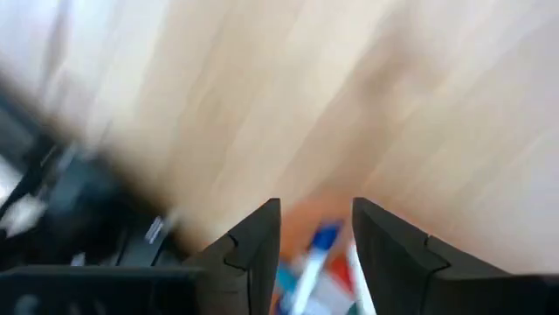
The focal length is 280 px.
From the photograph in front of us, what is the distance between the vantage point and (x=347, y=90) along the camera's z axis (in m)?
0.178

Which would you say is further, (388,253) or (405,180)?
(405,180)

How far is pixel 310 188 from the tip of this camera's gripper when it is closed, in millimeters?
93

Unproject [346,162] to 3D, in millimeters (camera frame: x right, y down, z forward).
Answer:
(43, 1, 188)

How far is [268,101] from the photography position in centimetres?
19.8

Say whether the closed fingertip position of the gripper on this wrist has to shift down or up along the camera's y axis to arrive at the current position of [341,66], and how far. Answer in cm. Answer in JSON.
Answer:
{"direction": "up", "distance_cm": 7.7}

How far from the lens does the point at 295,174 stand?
203mm

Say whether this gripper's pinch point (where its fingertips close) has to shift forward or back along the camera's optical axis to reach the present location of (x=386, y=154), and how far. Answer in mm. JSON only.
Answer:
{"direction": "forward", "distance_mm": 68}

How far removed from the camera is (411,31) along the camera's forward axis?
0.519ft

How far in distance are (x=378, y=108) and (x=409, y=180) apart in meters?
0.049

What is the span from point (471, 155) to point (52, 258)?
0.282 meters

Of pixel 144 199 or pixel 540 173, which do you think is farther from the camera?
pixel 144 199

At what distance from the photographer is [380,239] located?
7.2cm

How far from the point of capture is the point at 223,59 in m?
0.203

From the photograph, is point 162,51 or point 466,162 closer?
point 466,162

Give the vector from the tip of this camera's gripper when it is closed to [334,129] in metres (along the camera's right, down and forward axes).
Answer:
(0.025, -0.040, 0.076)

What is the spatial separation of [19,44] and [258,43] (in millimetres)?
260

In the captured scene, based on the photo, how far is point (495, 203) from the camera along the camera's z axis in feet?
0.532

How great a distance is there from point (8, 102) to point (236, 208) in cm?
27.3

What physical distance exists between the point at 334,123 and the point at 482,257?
122 millimetres

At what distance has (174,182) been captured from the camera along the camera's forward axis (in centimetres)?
24.6

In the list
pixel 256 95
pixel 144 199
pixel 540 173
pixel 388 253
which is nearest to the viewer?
pixel 388 253

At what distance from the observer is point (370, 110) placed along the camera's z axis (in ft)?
0.575

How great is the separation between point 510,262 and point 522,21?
134 mm

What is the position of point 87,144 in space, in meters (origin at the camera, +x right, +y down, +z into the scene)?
(-0.190, -0.016, 0.275)

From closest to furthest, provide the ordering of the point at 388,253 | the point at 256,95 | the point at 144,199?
the point at 388,253
the point at 256,95
the point at 144,199

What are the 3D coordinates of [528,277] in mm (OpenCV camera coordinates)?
(30, 14, 34)
